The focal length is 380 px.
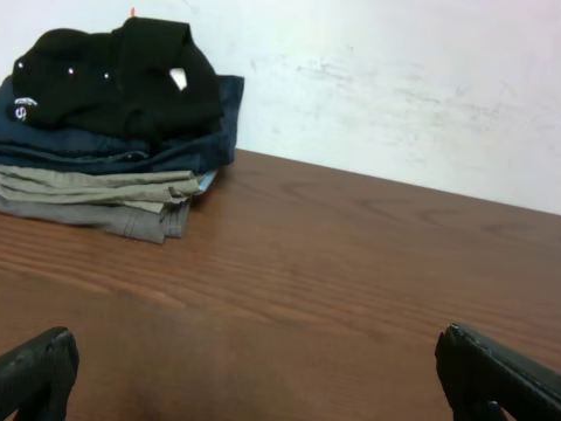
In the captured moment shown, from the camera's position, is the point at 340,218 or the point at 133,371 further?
the point at 340,218

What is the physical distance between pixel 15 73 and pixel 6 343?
288 millimetres

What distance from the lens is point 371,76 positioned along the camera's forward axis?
55.0cm

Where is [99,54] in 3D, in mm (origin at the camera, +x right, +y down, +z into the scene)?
(-205, -177, 416)

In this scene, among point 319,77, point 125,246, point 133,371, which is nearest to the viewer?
point 133,371

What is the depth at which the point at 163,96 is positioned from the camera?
40.1cm

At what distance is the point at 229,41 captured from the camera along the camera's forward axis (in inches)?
20.62

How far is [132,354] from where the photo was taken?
0.862ft

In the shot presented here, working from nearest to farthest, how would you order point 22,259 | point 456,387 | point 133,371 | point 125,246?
point 456,387, point 133,371, point 22,259, point 125,246

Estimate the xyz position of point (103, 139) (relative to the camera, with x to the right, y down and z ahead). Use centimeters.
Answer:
(-17.4, -6.9, 36.2)

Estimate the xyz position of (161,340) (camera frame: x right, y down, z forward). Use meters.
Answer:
(-0.089, 0.098, 0.279)

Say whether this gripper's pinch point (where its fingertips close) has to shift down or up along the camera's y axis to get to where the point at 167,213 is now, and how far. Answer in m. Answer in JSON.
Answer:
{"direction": "up", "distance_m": 0.031}

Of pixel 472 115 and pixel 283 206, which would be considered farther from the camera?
pixel 472 115

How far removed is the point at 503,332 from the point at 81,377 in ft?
1.233

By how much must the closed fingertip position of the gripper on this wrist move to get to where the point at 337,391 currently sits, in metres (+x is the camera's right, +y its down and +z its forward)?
(0.048, 0.099, 0.185)

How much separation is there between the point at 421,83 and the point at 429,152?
111mm

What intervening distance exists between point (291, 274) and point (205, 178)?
0.471 feet

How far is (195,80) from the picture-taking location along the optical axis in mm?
427

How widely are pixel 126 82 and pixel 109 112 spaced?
50 millimetres

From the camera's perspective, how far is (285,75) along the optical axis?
0.548 meters

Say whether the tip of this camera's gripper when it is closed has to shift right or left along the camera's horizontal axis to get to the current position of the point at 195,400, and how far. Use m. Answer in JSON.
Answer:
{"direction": "left", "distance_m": 0.050}

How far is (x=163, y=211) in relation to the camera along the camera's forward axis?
36.4 centimetres

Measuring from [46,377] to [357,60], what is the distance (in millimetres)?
546

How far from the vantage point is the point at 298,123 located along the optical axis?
23.03 inches

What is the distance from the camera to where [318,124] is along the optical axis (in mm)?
585

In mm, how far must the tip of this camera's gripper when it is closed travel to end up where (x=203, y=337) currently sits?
212
